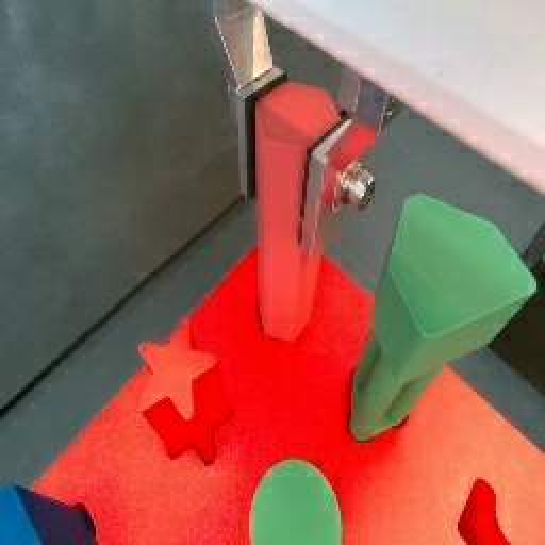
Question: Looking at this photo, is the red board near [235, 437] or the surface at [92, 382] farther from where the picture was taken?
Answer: the surface at [92, 382]

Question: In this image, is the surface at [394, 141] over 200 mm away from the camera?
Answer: yes

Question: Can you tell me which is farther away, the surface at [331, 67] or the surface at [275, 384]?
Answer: the surface at [331, 67]

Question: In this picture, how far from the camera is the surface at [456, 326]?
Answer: about 93 mm

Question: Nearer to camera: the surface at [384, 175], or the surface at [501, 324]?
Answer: the surface at [501, 324]

